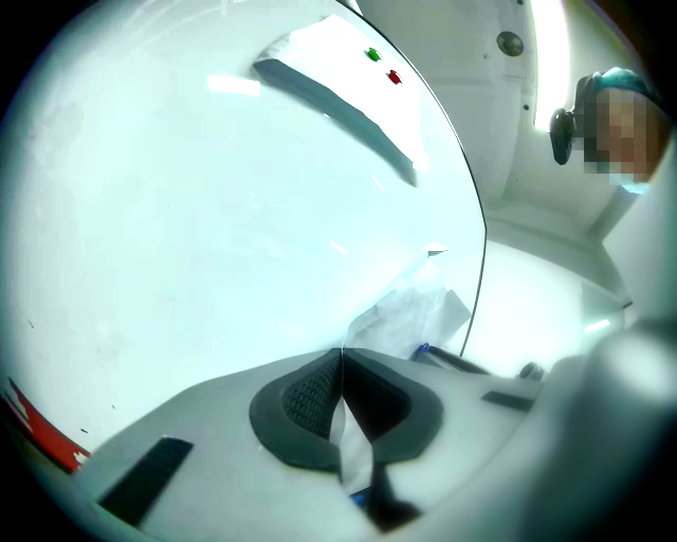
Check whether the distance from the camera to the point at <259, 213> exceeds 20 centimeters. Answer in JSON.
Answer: {"result": false}
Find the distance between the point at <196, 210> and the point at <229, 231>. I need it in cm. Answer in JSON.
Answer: {"result_cm": 2.0}
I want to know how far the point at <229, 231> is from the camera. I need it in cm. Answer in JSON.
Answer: {"result_cm": 7.1}
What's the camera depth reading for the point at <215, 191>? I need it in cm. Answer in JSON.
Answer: {"result_cm": 6.5}
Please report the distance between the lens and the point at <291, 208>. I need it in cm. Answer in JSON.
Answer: {"result_cm": 8.9}
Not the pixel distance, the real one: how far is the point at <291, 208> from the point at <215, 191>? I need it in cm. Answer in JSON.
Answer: {"result_cm": 4.3}
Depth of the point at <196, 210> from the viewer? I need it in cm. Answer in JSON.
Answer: {"result_cm": 6.1}
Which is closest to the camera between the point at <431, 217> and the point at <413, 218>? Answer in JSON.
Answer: {"result": "point at <413, 218>"}
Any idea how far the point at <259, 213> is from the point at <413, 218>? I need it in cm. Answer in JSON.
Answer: {"result_cm": 15.2}
